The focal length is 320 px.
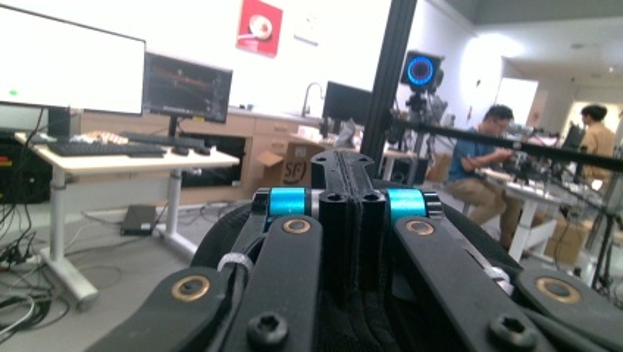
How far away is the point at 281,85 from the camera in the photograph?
339.6 cm

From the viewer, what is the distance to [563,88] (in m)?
4.909

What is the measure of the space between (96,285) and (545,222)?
116.57 inches

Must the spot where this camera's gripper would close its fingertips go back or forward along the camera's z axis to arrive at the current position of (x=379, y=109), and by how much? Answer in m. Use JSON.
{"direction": "forward", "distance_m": 1.273}

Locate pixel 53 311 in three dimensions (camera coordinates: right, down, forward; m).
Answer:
(-1.030, 0.542, 1.264)

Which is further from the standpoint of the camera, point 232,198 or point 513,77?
point 513,77

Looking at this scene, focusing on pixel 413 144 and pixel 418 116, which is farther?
pixel 413 144

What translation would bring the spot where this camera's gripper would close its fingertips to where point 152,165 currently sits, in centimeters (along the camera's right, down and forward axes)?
(-68.8, -5.5, 123.8)

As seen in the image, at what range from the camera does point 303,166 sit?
267.4 centimetres

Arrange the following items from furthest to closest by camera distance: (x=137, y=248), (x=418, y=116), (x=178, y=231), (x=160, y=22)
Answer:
(x=160, y=22) > (x=178, y=231) > (x=137, y=248) > (x=418, y=116)

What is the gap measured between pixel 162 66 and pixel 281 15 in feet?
6.529

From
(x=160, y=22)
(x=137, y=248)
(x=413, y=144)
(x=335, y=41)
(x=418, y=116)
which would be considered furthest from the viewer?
(x=335, y=41)

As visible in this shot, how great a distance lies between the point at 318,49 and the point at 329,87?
2.533 feet

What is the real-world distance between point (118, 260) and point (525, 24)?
6.255m

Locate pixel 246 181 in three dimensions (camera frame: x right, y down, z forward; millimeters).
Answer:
(-600, 45, 2922)

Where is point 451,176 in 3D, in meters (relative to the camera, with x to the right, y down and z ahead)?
(1.233, 0.005, 2.800)

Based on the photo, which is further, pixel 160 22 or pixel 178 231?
pixel 160 22

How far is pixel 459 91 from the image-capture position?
541.0 cm

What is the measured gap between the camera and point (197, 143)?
178.5 cm

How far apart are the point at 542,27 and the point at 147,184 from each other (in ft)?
19.817

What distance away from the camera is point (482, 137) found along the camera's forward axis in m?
1.087

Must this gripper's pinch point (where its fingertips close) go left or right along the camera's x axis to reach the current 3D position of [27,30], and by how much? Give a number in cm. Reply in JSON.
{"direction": "left", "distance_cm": 104.4}

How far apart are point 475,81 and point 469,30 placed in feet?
2.825

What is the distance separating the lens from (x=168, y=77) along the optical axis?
1.658 metres

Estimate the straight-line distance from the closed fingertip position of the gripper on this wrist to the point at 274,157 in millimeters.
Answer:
2576

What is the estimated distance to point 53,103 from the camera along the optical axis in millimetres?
1253

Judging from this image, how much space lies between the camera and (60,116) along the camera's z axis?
4.507 ft
